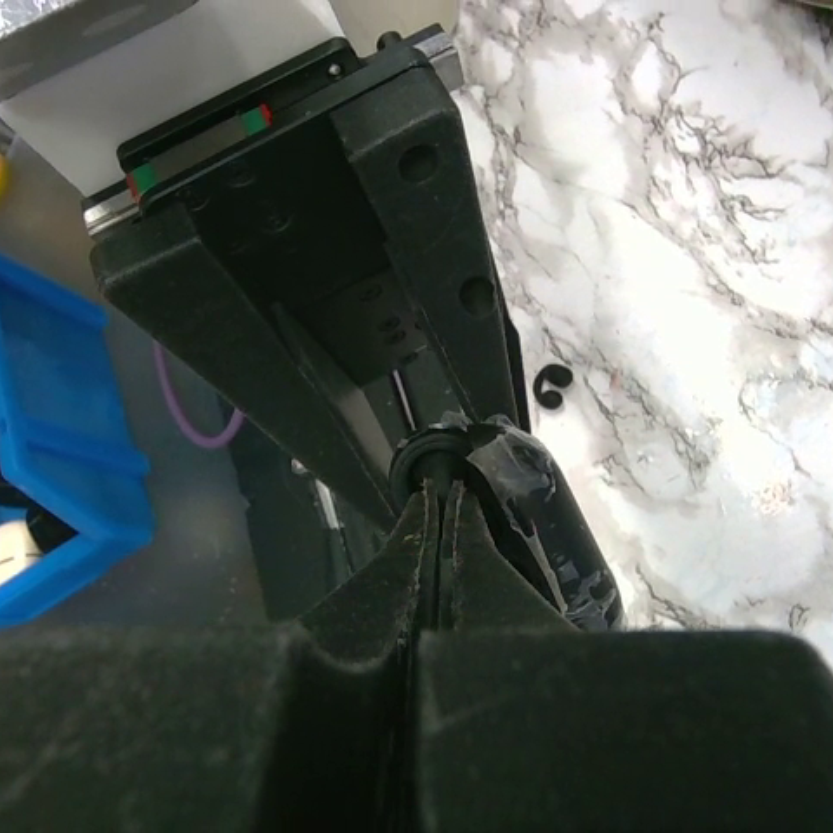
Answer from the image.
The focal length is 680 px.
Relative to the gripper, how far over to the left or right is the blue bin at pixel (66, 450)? 24.0 cm to the left
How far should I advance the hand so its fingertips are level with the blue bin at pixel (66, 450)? 17.1 cm
